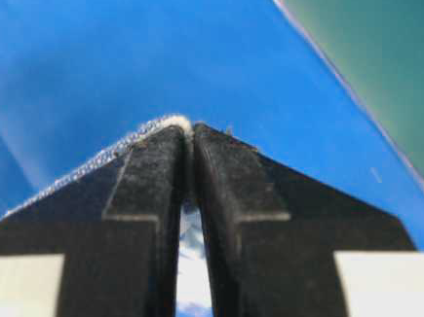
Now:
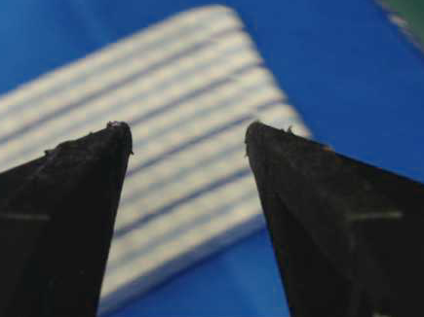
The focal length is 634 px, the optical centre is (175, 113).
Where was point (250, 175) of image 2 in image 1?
hidden
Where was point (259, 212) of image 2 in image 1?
hidden
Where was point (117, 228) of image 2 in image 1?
out of view
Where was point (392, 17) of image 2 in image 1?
out of view
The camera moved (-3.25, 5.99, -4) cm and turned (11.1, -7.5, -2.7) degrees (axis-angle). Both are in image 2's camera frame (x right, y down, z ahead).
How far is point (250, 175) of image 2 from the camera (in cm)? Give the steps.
Same point in image 1: hidden, so can't triangulate
Depth by eye: about 33.4 cm
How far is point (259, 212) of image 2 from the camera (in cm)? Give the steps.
Same point in image 1: hidden, so can't triangulate
Depth by eye: about 32.3 cm
